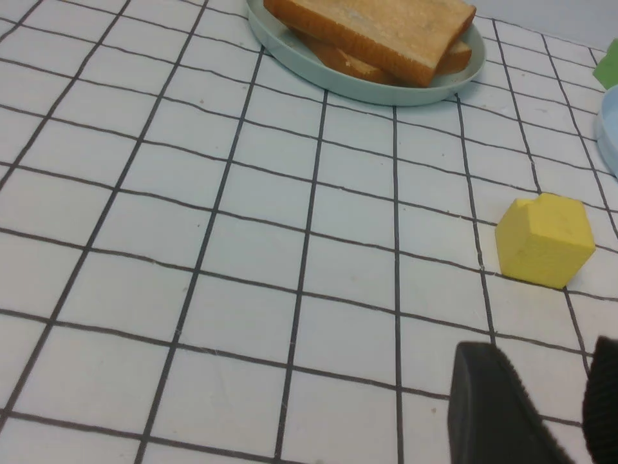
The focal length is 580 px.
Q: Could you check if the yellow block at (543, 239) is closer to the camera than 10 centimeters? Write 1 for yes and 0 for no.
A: 0
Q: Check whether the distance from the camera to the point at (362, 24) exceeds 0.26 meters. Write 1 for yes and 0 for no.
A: 1
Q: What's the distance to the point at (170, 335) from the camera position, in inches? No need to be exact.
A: Around 9 inches.
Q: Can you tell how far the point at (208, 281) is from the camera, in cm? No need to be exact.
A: Around 25 centimeters.
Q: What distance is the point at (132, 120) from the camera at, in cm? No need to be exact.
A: Around 32 centimeters.
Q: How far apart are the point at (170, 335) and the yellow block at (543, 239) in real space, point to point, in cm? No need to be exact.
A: Around 18 centimeters.
